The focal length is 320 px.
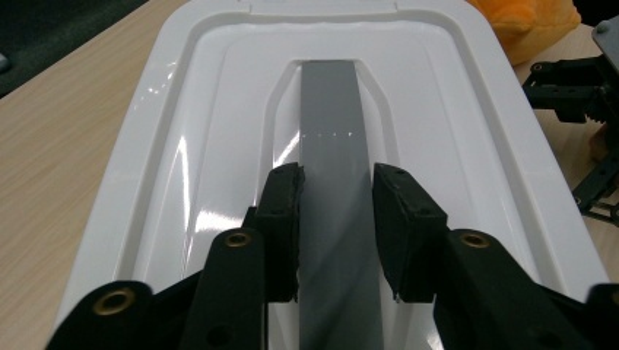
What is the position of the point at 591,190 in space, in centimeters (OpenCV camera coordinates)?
(18.1, 1.0, 20.2)

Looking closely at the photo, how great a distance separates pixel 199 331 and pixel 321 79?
141 millimetres

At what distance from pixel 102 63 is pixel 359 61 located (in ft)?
0.998

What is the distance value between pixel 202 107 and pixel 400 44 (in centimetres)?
12.1

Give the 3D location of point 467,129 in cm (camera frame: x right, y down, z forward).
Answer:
(8.1, -2.4, 16.2)

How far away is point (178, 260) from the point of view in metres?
0.124

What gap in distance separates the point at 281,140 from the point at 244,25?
0.281ft

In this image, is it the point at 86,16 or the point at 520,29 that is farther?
the point at 86,16

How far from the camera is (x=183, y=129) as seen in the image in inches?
6.53

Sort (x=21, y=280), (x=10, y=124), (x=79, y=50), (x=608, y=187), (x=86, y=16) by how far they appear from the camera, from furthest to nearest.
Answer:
1. (x=86, y=16)
2. (x=79, y=50)
3. (x=10, y=124)
4. (x=21, y=280)
5. (x=608, y=187)

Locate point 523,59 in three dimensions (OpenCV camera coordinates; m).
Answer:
(0.200, -0.109, 0.295)

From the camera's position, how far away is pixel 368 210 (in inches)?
4.28

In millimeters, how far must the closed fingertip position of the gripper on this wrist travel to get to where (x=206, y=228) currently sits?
59

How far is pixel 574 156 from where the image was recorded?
10.73 inches

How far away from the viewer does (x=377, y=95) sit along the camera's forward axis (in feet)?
0.574

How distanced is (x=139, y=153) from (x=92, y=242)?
0.147 feet

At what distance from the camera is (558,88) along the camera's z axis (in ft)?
0.772

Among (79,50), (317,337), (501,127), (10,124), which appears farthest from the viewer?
(79,50)

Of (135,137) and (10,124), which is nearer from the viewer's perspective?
(135,137)

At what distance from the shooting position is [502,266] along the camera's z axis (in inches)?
2.42

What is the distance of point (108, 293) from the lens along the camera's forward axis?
0.057 metres

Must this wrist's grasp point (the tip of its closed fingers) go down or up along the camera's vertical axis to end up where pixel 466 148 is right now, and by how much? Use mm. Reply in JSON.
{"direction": "up", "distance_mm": 21}

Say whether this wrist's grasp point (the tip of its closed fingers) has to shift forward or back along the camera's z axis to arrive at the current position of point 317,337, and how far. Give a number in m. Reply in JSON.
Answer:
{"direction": "back", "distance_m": 0.028}

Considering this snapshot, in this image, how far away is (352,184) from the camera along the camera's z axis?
116 mm

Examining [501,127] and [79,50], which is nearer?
[501,127]

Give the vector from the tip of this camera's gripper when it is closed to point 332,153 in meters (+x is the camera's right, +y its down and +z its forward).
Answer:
(-0.001, -0.016, 0.014)

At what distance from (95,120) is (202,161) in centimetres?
21.6
